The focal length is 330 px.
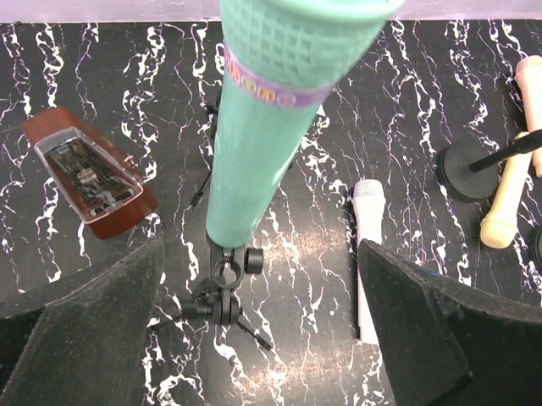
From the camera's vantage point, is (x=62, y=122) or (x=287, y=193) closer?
(x=62, y=122)

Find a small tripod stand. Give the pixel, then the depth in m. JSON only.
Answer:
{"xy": [222, 291], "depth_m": 0.202}

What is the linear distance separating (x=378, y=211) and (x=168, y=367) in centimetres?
35.8

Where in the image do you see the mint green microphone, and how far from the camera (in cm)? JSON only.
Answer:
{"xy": [254, 126], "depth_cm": 10.7}

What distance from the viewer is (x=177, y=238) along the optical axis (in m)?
0.47

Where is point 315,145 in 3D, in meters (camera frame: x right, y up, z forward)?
(0.082, 0.099, 0.540)

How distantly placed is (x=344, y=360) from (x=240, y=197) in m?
0.40

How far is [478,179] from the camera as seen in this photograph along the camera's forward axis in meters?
0.56

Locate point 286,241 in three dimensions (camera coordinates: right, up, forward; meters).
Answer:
(0.032, -0.053, 0.492)

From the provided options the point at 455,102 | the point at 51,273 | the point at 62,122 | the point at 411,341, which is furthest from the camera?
the point at 455,102

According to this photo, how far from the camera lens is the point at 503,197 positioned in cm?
53.9

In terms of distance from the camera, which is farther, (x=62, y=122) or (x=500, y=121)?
(x=500, y=121)

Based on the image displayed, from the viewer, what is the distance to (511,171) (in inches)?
22.12

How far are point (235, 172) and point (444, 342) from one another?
0.303ft

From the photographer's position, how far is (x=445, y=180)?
0.55 m

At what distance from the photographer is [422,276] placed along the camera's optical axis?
0.10 m

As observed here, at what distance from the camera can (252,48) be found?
8.0cm

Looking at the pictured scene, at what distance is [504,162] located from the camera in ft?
1.95

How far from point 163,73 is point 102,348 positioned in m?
0.52
